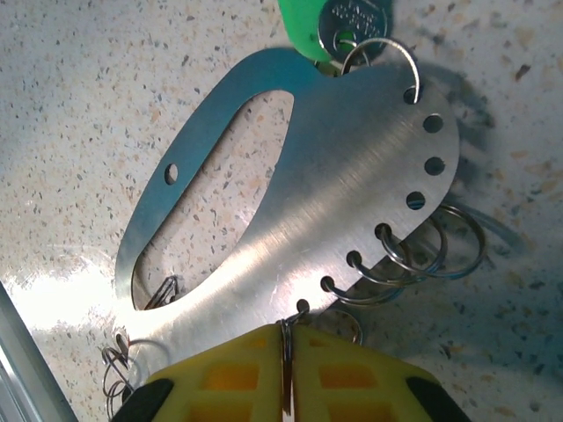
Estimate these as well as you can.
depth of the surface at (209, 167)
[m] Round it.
It's 0.12 metres away.
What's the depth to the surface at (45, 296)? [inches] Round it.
It's about 7 inches away.
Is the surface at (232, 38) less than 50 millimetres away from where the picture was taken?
nope
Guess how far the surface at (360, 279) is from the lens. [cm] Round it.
9 centimetres, roughly.
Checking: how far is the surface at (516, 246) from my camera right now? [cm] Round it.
Maybe 8 centimetres.
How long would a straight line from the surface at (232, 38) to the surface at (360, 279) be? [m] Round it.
About 0.09 metres.
